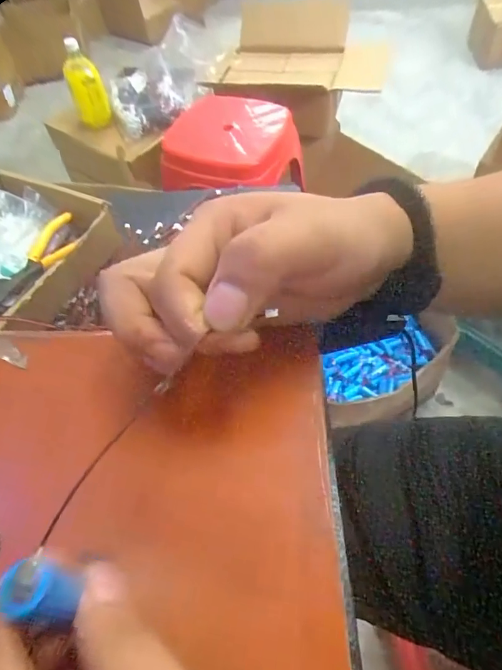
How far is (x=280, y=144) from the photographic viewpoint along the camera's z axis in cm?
104.2

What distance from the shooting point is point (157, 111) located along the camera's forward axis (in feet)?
3.66

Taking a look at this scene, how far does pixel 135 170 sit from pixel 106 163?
0.14m

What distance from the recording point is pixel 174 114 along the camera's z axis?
1.14 meters

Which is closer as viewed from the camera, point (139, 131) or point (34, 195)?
point (34, 195)

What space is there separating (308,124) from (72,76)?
0.59 meters

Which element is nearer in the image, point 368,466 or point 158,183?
point 368,466

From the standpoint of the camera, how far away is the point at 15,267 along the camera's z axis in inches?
15.12

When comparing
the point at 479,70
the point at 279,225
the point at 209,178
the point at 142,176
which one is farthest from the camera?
the point at 479,70

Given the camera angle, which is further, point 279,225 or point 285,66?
point 285,66

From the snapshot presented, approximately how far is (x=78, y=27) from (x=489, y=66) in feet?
5.82

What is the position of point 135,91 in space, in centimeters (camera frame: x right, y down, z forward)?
(-29.7, -62.5, 115.9)

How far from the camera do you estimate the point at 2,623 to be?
0.12m

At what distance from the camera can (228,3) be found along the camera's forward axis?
88.60 inches

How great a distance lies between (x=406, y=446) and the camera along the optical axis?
438mm

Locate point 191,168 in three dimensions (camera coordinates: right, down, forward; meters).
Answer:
(-0.129, -0.362, 0.982)

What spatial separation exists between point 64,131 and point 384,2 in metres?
1.97

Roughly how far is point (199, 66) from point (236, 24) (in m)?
0.86

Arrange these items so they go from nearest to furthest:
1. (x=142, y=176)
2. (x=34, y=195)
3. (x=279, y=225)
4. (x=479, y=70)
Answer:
1. (x=279, y=225)
2. (x=34, y=195)
3. (x=142, y=176)
4. (x=479, y=70)

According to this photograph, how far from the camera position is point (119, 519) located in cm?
18.5

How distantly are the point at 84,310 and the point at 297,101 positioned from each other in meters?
0.93

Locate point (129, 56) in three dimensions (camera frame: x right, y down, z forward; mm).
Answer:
(-568, -1308, 2117)

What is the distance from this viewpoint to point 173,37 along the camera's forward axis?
3.700 ft
